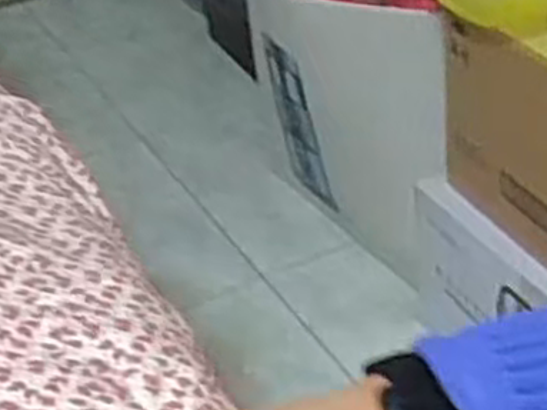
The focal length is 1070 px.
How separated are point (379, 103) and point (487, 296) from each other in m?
0.297

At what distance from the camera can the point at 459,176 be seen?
48.57 inches

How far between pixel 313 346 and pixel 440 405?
108.5 cm

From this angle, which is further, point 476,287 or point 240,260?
point 240,260

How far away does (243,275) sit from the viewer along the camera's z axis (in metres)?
1.570

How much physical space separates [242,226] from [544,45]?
2.326 feet

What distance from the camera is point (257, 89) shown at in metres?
2.060

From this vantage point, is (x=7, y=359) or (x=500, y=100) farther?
(x=500, y=100)

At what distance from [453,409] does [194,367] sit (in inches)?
15.76

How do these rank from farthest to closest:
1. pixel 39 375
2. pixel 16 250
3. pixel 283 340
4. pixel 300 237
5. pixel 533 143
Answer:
pixel 300 237 > pixel 283 340 > pixel 533 143 > pixel 16 250 > pixel 39 375

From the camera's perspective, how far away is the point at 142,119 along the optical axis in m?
1.914

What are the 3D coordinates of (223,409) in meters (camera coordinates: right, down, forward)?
(-0.033, 0.136, 0.710)

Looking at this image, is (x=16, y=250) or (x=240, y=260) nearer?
(x=16, y=250)

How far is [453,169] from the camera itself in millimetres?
1249

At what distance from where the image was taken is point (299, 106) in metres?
1.474

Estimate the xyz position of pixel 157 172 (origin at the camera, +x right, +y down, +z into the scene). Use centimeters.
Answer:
(-18.8, -5.3, 175.6)

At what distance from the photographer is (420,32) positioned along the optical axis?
50.96 inches

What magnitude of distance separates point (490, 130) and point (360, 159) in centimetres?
31.6

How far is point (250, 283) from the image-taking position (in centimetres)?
155.9

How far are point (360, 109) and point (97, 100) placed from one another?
706 mm

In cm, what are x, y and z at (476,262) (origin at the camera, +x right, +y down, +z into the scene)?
(24.2, 6.8, 126.1)

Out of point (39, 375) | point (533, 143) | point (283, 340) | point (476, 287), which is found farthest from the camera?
point (283, 340)

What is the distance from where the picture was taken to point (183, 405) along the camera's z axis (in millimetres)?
702
